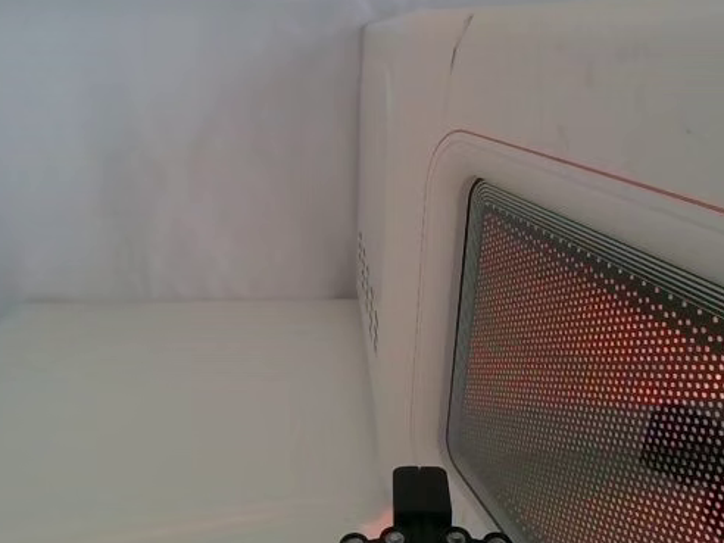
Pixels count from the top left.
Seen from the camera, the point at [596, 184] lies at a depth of 14.6 centimetres.
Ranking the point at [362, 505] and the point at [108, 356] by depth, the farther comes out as the point at [108, 356].
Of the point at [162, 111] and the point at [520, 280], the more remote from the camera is the point at [162, 111].
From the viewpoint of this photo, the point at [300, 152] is 52.5 centimetres away.
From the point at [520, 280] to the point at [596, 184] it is 5.5 centimetres.
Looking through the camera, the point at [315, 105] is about 51.0 centimetres away.
